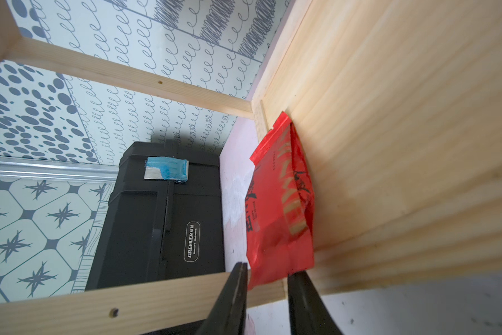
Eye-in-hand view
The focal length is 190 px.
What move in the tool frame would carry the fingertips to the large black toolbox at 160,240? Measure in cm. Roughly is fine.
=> 16 cm left; 13 cm down; 14 cm forward
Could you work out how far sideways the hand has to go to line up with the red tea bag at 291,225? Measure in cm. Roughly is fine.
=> 1 cm right
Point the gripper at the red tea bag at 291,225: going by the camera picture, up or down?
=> up
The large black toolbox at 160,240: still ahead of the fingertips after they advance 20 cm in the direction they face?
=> no
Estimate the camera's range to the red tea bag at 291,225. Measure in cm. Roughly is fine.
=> 9 cm
